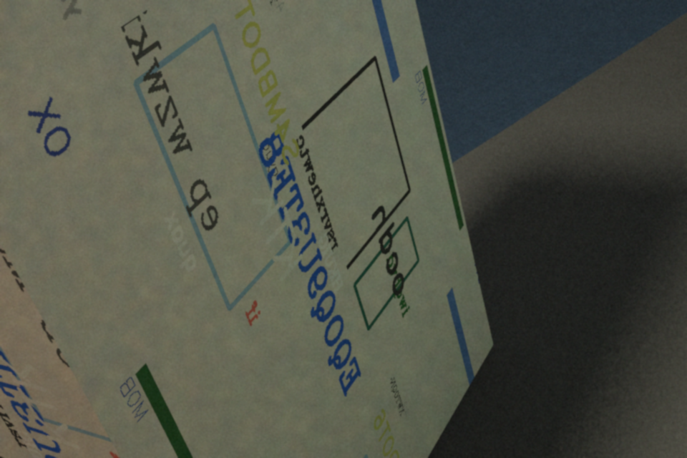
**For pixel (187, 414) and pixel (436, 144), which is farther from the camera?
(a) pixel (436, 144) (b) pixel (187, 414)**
a

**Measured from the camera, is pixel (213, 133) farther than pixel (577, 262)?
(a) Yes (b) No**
b

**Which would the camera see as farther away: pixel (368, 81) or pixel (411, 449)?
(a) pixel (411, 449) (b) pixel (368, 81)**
a

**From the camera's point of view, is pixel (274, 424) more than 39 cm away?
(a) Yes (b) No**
b

